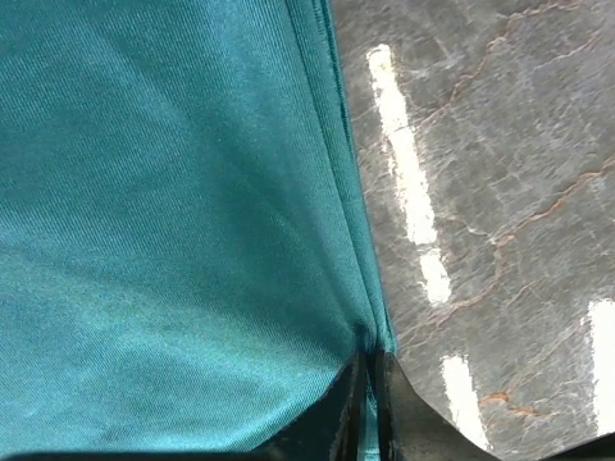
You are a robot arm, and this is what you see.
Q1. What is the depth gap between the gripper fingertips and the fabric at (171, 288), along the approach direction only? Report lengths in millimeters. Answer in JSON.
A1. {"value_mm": 9}

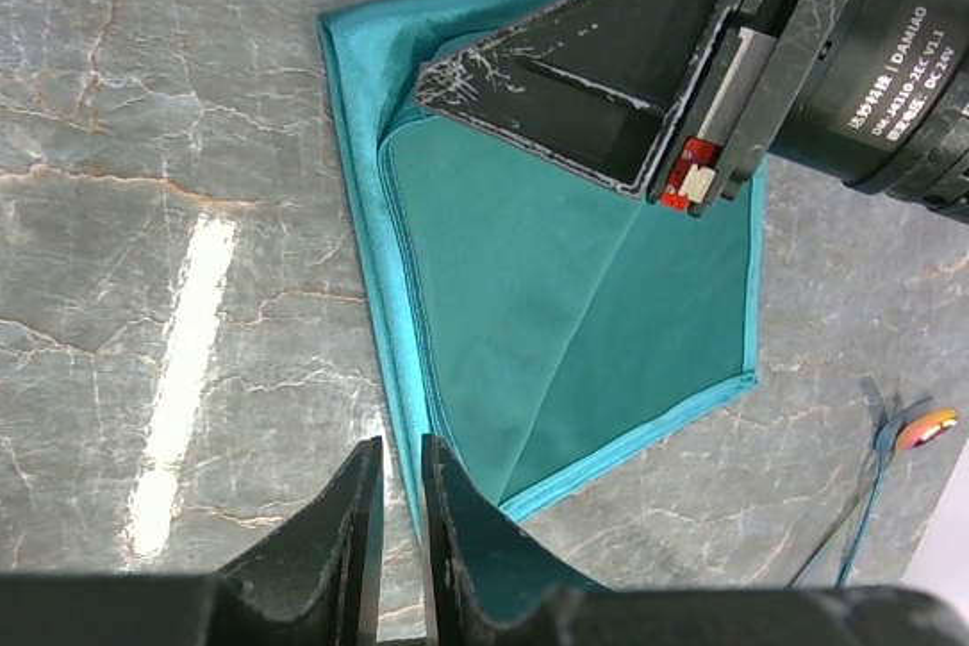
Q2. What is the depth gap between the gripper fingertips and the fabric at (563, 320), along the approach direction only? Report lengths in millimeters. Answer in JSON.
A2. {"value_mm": 147}

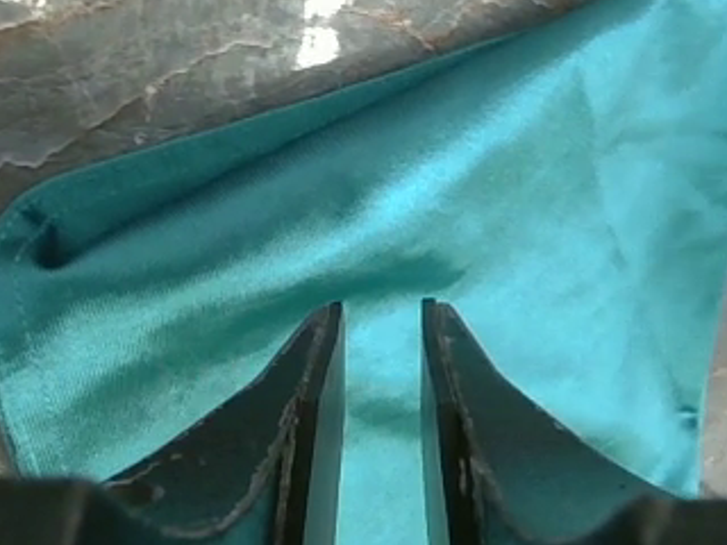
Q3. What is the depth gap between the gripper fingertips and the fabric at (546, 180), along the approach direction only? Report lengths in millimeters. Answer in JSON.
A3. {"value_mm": 77}

